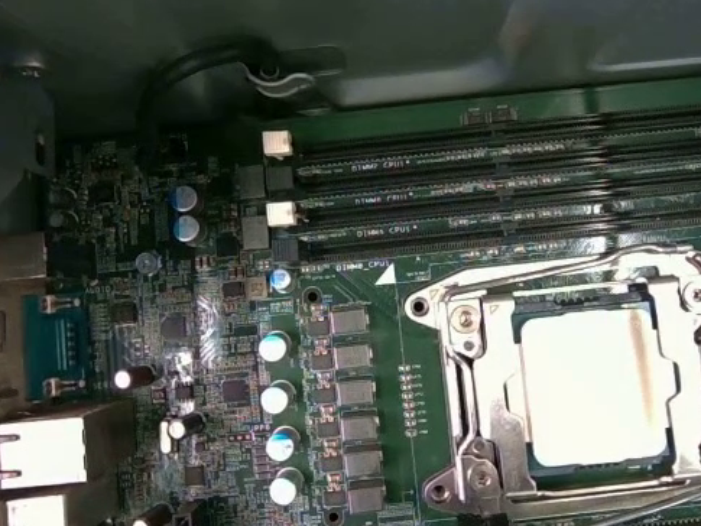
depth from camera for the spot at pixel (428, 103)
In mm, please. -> The depth is 178 mm.
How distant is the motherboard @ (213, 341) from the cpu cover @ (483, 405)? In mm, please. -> 84 mm or so.
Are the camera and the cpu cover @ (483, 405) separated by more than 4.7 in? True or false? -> true
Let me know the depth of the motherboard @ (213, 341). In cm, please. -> Somewhere near 17.8 cm.
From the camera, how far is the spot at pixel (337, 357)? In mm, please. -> Roughly 169 mm.
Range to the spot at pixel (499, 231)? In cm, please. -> I'd estimate 17.2 cm.
